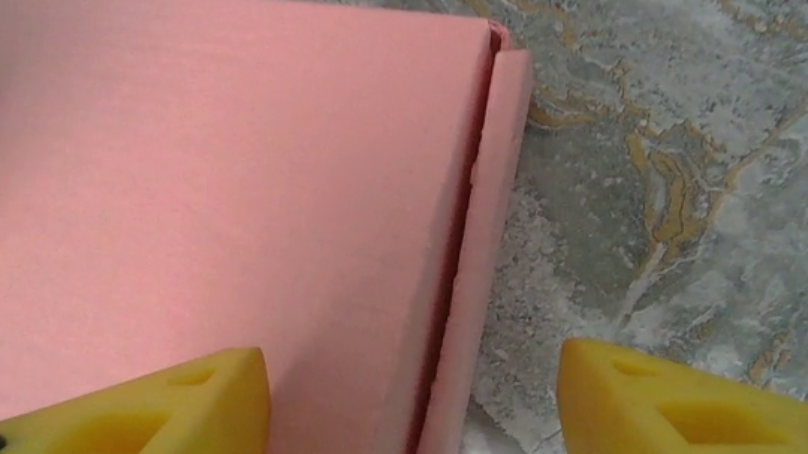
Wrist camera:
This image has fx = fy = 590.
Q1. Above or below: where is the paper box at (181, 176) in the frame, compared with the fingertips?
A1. The paper box at (181, 176) appears above the fingertips in the frame.

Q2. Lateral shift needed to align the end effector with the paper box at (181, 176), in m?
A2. Best guess: 0.05m to the left.

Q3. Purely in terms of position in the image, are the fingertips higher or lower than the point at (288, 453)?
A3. In the image, the fingertips appear higher than the point at (288, 453).

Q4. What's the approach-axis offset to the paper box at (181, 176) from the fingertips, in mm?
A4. The paper box at (181, 176): 36mm.

